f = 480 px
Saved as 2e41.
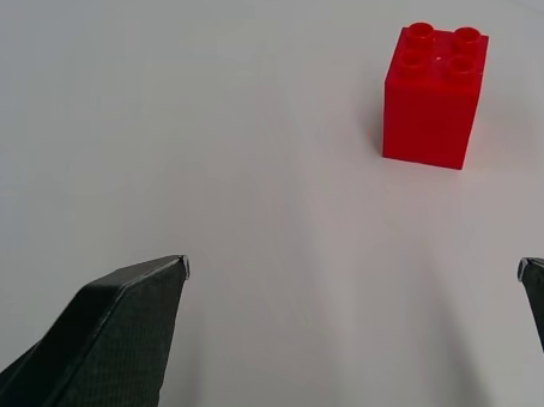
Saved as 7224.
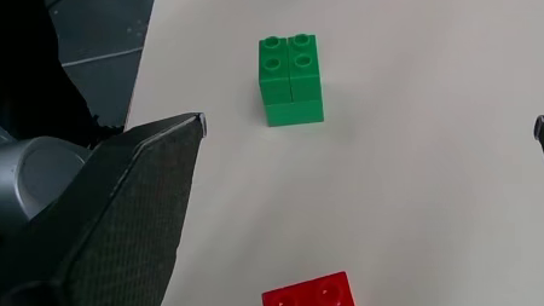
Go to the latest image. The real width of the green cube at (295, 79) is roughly 0.029 m.
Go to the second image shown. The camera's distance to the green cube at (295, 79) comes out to 0.229 m.
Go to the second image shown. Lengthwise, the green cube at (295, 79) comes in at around 0.045 m.
